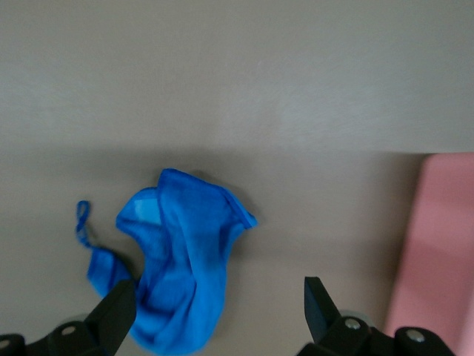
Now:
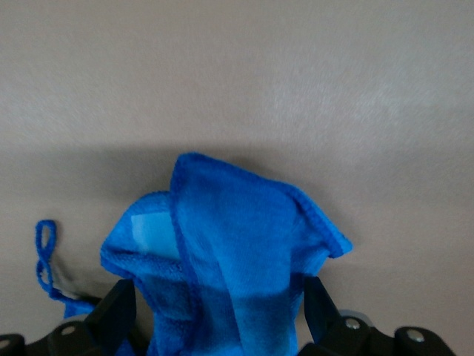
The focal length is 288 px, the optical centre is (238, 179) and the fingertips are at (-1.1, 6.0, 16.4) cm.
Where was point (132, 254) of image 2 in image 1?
[134, 222]
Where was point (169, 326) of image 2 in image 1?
[153, 263]
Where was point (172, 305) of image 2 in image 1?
[156, 251]
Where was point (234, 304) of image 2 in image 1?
[188, 248]
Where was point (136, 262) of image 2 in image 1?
[136, 226]
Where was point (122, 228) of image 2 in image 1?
[129, 207]
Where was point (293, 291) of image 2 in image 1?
[223, 245]
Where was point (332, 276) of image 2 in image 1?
[249, 239]
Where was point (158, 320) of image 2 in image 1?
[147, 260]
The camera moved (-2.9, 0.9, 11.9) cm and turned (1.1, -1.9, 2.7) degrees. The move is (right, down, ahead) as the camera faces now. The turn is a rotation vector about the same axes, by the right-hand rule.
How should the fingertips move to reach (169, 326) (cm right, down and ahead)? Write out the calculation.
Match in image 1: (153, 263)
Lens distortion: small
Without the rotation = (153, 263) rotated by (-1.1, 1.9, -2.7) degrees = (167, 272)
Shift in y = 272 - 326 = -54 px
Pixels from centre = 272 - 179 = 93 px
Depth = (focal length * move down - pixels from centre * move ahead) / shift = (288 * 0.9 - 93 * 11.9) / (-54) = (259.2 - 1106.7) / (-54) = -847.5 / (-54) = 15.7 cm
Right of the camera = (x - centre x) * depth / focal length = (169 - 238) * 15.7 / 288 = -3.8 cm
Down from the camera = (y - centre y) * depth / focal length = (326 - 179) * 15.7 / 288 = 8.0 cm
From the fingertips = (right, down, depth) - fingertips = (-3.8, 8.0, 15.7) - (-1.1, 6.0, 16.4) = (-2.7, 2.0, -0.7) cm
Would closing now pinch that exact spot? no
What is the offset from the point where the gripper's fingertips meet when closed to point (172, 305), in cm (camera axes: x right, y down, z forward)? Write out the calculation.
Match in image 1: (156, 251)
Lens distortion: small
Without the rotation = (156, 251) rotated by (-1.1, 1.9, -2.7) degrees = (169, 260)
Shift in y = 260 - 305 = -45 px
Pixels from centre = 260 - 179 = 81 px
Depth = (focal length * move down - pixels from centre * move ahead) / shift = (288 * 0.9 - 81 * 11.9) / (-45) = (259.2 - 963.9) / (-45) = -704.7 / (-45) = 15.7 cm
Right of the camera = (x - centre x) * depth / focal length = (172 - 238) * 15.7 / 288 = -3.6 cm
Down from the camera = (y - centre y) * depth / focal length = (305 - 179) * 15.7 / 288 = 6.9 cm
From the fingertips = (right, down, depth) - fingertips = (-3.6, 6.9, 15.7) - (-1.1, 6.0, 16.4) = (-2.5, 0.9, -0.7) cm
Would closing now pinch that exact spot? maybe
